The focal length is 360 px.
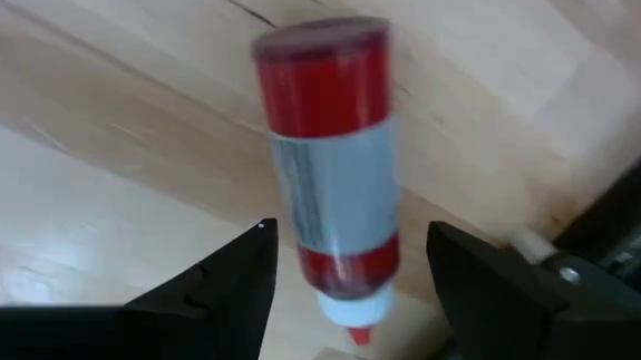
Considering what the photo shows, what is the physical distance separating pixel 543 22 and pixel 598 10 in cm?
1.8

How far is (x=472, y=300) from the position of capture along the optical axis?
0.081 metres

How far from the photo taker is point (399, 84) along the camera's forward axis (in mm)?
117

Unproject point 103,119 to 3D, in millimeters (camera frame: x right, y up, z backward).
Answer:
(-66, 18, -109)

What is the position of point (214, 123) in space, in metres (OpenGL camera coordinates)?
(-0.034, 0.018, -0.115)

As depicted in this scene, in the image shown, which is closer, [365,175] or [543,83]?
[365,175]

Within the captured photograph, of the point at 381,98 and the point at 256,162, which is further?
the point at 256,162

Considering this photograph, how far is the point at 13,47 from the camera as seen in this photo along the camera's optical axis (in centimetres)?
9.6

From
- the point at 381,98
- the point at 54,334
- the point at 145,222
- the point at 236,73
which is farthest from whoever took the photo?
the point at 145,222

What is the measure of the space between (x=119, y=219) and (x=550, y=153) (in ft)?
0.530

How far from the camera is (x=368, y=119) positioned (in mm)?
86

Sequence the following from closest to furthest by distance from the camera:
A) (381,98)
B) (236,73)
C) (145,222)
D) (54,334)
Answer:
(54,334) → (381,98) → (236,73) → (145,222)

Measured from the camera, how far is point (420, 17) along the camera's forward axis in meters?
0.107

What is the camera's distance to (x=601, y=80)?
12.6cm

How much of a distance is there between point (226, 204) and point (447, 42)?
3.60 inches

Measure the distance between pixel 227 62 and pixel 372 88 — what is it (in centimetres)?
4.7

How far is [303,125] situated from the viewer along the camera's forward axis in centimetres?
8.5

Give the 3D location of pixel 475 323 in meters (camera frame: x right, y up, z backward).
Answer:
(0.034, -0.032, -0.079)

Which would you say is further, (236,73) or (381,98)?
(236,73)

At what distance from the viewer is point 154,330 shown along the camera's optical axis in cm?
4.3

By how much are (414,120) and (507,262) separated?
0.061 m

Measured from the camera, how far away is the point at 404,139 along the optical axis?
0.127 meters

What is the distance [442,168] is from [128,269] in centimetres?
12.5
